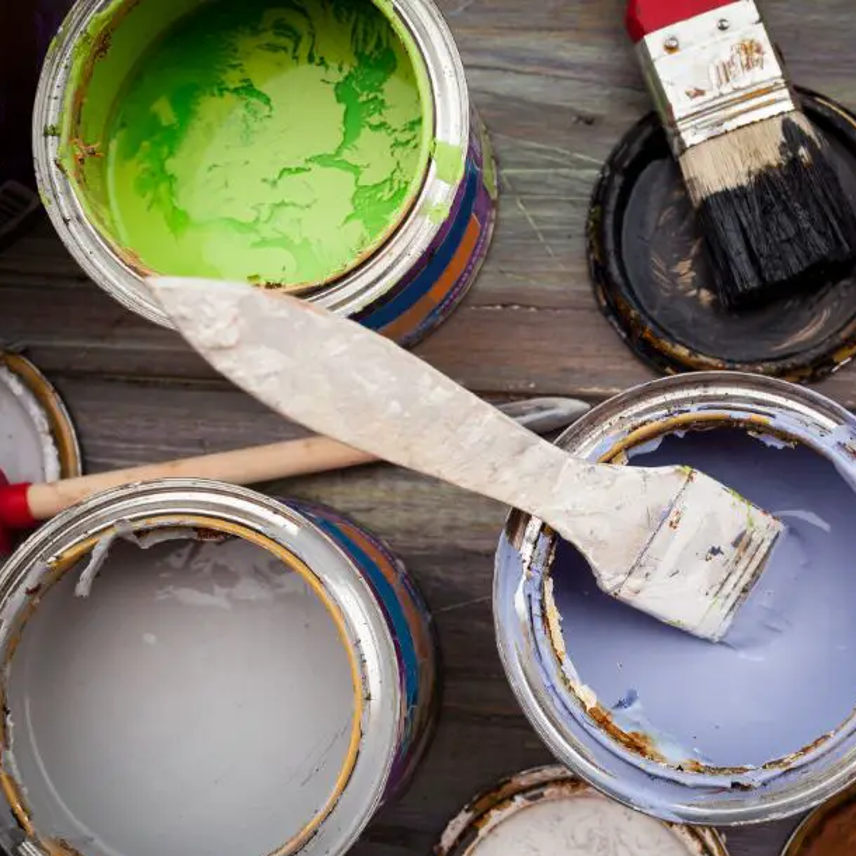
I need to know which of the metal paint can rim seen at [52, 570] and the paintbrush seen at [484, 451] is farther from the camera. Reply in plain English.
The metal paint can rim is further.

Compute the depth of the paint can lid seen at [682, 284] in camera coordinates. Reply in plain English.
It's about 38.1 centimeters away.

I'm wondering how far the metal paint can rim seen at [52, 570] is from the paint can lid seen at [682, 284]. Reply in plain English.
Estimated: 18.5 centimeters.

